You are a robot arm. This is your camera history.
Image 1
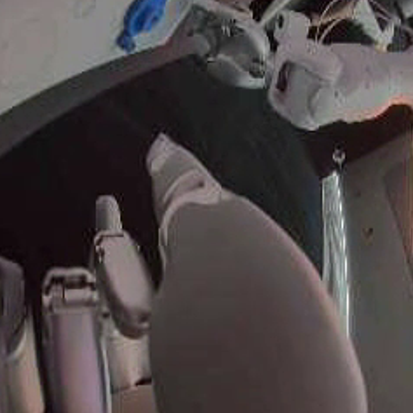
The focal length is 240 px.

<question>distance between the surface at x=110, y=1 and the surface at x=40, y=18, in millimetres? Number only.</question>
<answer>82</answer>
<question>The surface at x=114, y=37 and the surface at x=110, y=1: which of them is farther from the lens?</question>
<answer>surface at x=114, y=37</answer>
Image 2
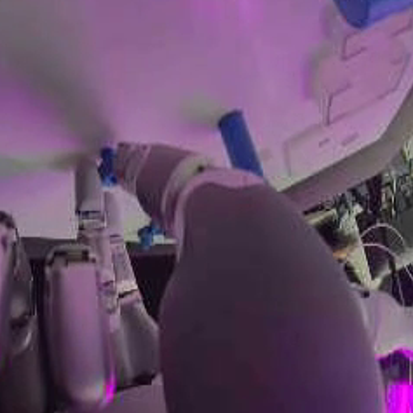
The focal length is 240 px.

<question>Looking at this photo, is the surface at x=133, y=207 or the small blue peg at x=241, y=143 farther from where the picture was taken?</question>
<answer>surface at x=133, y=207</answer>
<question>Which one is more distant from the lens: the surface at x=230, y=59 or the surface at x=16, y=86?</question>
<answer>surface at x=230, y=59</answer>
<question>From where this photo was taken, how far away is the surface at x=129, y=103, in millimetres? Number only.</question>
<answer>109</answer>
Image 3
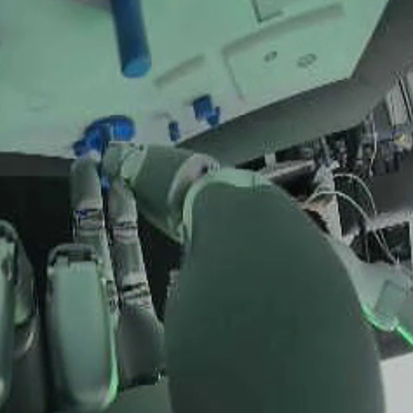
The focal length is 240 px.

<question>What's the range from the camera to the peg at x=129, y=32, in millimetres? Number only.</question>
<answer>97</answer>
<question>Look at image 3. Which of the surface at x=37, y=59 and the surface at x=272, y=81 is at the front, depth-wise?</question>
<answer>surface at x=37, y=59</answer>
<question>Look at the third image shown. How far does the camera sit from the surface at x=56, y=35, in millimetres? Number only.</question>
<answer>110</answer>
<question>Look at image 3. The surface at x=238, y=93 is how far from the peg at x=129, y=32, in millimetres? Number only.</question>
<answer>192</answer>
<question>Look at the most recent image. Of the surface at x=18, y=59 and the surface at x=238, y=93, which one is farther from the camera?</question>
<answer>surface at x=238, y=93</answer>
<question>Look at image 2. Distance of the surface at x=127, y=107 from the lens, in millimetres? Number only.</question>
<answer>110</answer>
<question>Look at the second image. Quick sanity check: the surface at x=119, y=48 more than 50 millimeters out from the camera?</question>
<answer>yes</answer>
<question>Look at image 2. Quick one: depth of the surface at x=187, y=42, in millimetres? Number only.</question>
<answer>92</answer>
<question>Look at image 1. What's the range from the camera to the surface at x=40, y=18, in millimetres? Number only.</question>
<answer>135</answer>
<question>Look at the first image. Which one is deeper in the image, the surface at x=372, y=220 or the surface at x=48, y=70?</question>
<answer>surface at x=372, y=220</answer>
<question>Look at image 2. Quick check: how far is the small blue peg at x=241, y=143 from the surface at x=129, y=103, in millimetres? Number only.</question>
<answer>60</answer>
